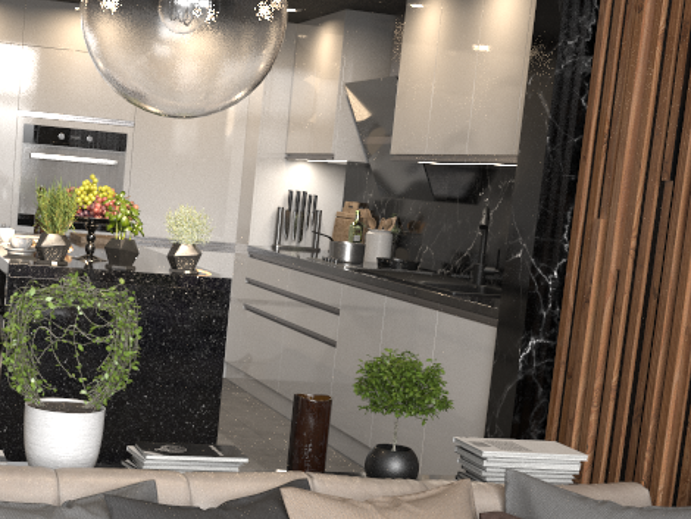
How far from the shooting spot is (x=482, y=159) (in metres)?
5.68

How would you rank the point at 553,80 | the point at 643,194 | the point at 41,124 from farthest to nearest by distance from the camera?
the point at 41,124
the point at 553,80
the point at 643,194

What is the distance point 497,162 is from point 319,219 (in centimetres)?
286

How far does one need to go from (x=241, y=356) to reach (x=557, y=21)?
396 centimetres

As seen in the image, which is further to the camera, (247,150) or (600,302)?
(247,150)

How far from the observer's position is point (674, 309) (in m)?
4.18

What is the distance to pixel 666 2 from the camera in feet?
14.3

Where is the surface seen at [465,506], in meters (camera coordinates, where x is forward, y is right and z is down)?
(3.24, 0.30, 0.62)

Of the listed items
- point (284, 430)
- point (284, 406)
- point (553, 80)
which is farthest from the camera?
point (284, 406)

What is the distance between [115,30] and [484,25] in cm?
447

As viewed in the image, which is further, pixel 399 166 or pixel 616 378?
pixel 399 166

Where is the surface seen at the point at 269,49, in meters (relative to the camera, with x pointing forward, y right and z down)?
(1.46, -0.09, -0.23)

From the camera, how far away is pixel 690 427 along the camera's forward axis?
4025 millimetres

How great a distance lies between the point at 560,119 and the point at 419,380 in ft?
4.76

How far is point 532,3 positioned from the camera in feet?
17.5

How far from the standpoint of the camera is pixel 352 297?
6.43 metres

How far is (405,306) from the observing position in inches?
229

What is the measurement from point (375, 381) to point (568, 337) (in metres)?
1.29

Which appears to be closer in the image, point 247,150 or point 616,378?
point 616,378

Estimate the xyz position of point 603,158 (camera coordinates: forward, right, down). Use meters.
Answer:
(4.63, 0.88, -0.34)

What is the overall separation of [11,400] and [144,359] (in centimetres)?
56

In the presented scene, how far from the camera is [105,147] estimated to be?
8094 millimetres

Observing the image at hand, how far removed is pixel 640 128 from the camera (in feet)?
14.5
